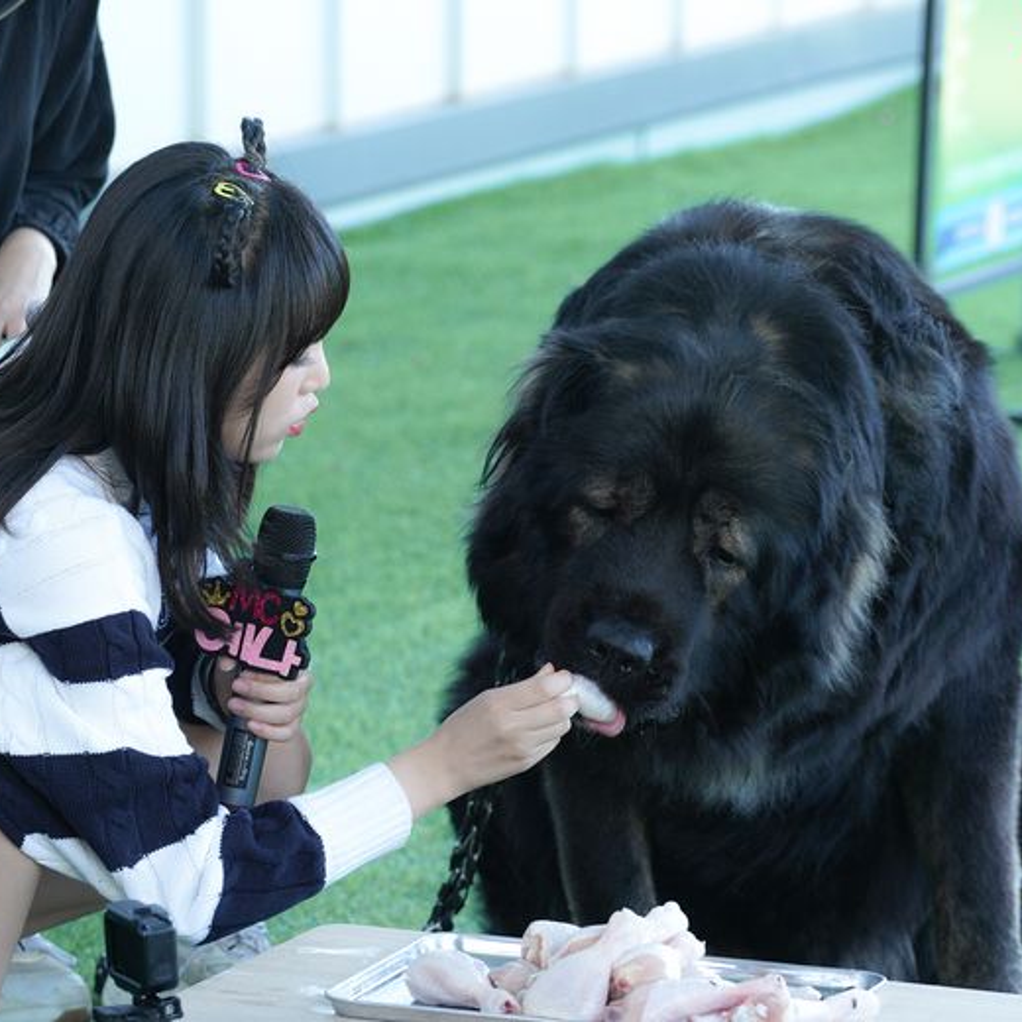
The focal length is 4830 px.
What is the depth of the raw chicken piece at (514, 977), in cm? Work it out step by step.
Opposite edges: (497, 968), (528, 987)
Real size ≈ 2.6 cm
Apparent size = √((528 − 497)² + (987 − 968)²) = 36 px
Distance = focal length × real size ÷ apparent size = 4830 × 2.6 ÷ 36 = 348.8 cm
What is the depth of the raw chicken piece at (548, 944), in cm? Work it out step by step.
Opposite edges: (523, 936), (581, 936)
Real size ≈ 4.2 cm
Apparent size = 581 − 523 = 58 px
Distance = focal length × real size ÷ apparent size = 4830 × 4.2 ÷ 58 = 349.8 cm
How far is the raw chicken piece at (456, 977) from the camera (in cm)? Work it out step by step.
Opposite edges: (406, 983), (515, 998)
Real size ≈ 7.8 cm
Apparent size = √((515 − 406)² + (998 − 983)²) = 110 px
Distance = focal length × real size ÷ apparent size = 4830 × 7.8 ÷ 110 = 342.5 cm
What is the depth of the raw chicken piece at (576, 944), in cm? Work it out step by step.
Opposite edges: (551, 960), (606, 923)
Real size ≈ 4.7 cm
Apparent size = √((606 − 551)² + (960 − 923)²) = 66 px
Distance = focal length × real size ÷ apparent size = 4830 × 4.7 ÷ 66 = 344.0 cm
